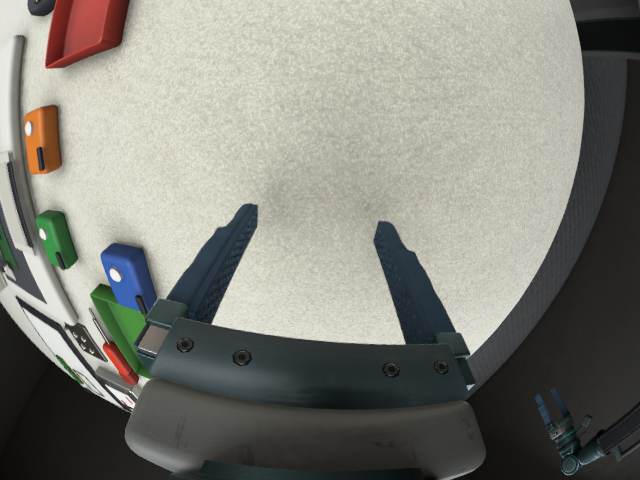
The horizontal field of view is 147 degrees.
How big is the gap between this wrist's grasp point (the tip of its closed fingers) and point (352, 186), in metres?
0.044

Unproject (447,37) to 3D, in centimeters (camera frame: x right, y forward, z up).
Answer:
(9.5, 12.5, 15.1)

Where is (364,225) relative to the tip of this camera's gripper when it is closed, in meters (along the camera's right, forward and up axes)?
(0.038, 0.035, 0.001)

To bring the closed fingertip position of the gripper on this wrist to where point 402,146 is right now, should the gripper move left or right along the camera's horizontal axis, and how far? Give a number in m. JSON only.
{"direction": "right", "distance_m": 0.063}

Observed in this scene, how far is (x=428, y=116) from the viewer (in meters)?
0.158

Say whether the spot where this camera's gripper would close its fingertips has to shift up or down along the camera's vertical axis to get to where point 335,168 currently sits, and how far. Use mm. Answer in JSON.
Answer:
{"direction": "up", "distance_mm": 42}

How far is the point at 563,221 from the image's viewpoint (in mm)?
965

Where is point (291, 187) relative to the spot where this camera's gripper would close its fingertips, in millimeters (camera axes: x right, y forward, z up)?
(-20, 20, 29)

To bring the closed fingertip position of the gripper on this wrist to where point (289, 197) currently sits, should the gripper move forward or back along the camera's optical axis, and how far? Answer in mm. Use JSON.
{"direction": "forward", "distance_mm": 24}

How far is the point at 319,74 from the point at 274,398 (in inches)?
7.07

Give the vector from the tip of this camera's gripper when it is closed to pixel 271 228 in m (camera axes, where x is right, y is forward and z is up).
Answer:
(-0.039, 0.037, -0.002)

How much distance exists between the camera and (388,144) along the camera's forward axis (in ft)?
0.559

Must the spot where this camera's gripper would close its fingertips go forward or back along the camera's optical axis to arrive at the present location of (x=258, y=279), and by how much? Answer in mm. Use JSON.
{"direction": "forward", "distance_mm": 64}

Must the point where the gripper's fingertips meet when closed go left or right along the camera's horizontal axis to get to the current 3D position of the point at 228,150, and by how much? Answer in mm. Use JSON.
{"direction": "left", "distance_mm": 68}

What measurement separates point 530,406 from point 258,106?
2.452m

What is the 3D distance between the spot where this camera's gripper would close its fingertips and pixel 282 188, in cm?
4.4

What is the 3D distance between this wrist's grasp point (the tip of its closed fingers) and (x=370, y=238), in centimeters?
6.2

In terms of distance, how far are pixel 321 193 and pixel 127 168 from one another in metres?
0.181

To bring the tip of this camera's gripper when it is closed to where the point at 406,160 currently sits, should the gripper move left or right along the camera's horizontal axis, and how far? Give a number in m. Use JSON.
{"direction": "right", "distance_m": 0.068}

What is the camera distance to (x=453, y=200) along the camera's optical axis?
19.0 centimetres
